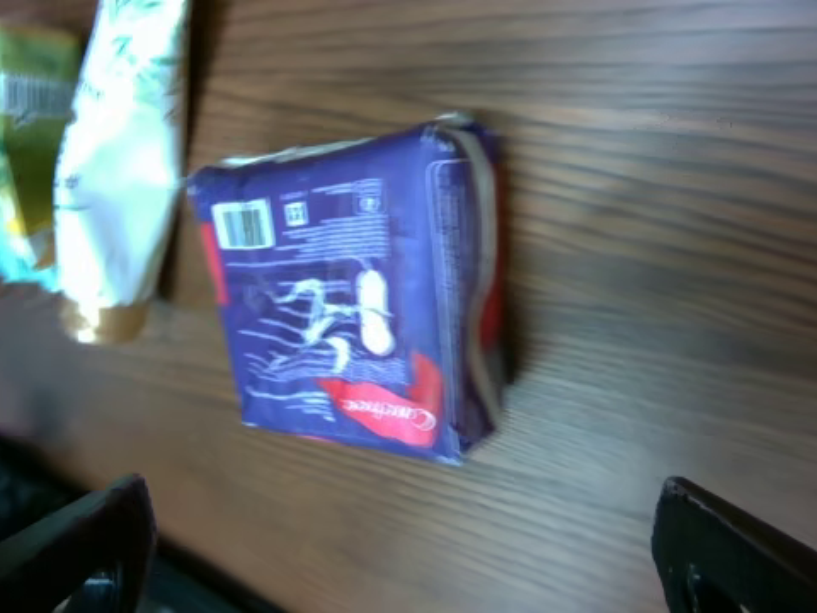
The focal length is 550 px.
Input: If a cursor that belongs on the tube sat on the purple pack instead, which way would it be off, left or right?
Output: Right
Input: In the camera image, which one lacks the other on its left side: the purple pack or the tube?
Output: The tube
